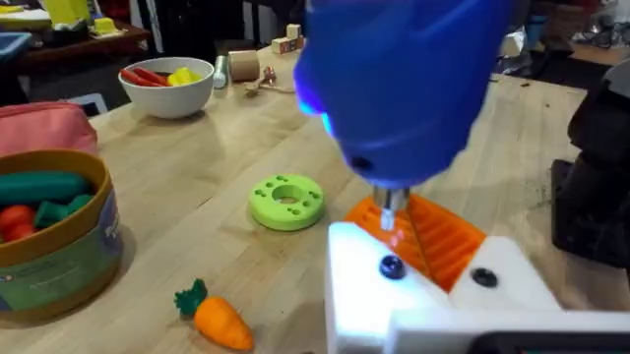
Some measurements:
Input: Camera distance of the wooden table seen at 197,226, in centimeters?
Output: 40.4
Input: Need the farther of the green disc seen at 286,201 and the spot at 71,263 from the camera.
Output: green disc seen at 286,201
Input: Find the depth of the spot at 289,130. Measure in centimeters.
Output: 59.6
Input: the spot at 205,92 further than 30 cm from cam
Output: Yep
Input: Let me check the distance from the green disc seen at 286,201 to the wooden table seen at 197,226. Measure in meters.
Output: 0.108
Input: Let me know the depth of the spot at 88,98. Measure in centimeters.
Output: 137.1
